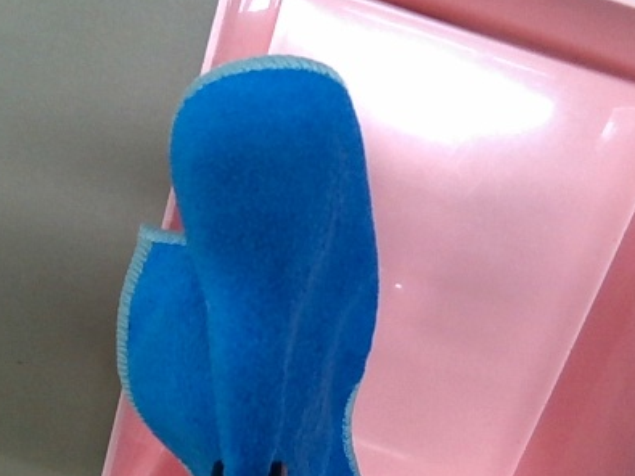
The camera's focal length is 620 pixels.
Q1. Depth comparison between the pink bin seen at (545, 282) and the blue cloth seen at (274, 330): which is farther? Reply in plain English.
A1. The pink bin is deeper.

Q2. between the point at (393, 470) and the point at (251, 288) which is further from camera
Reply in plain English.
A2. My answer is the point at (393, 470).

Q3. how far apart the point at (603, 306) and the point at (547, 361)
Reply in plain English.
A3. Just about 0.046 metres.

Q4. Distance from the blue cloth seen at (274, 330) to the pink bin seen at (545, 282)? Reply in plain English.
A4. roughly 0.248 metres

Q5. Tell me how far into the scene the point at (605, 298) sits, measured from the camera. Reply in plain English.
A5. It's roughly 0.358 metres from the lens.

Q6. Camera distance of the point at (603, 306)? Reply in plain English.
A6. 0.356 metres or so.

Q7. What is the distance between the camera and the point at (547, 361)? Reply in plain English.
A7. It's roughly 0.375 metres from the lens.

